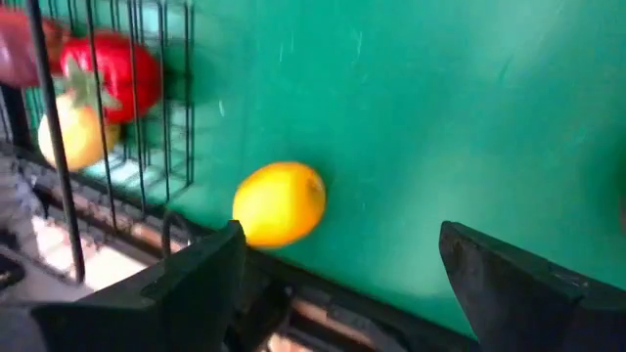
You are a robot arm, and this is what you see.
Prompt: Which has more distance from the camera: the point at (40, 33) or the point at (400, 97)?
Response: the point at (400, 97)

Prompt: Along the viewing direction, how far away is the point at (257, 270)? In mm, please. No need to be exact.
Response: approximately 283 mm

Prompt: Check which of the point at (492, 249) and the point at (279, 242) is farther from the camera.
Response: the point at (279, 242)

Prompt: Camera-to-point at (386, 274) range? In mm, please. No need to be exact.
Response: approximately 255 mm

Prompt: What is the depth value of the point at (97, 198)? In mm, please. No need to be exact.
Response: approximately 350 mm

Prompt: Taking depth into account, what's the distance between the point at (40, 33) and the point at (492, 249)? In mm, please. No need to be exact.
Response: approximately 205 mm

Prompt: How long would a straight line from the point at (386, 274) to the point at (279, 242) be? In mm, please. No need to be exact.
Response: approximately 93 mm

